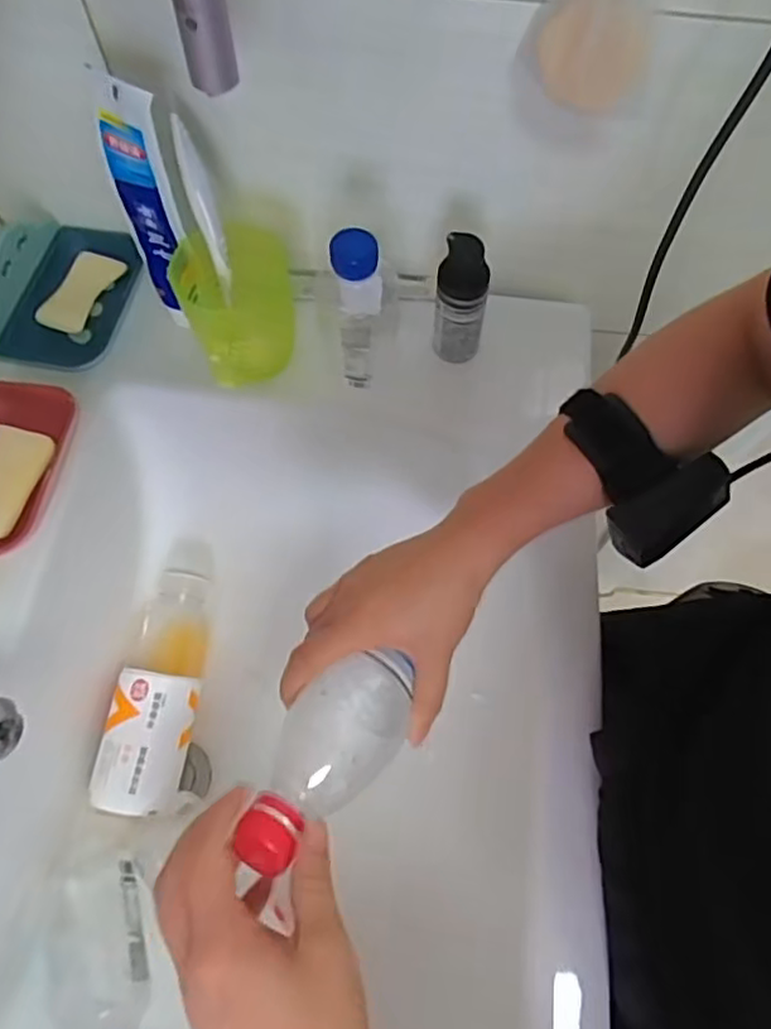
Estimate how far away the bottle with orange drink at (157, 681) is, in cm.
58.2
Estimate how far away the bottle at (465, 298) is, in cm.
53.9
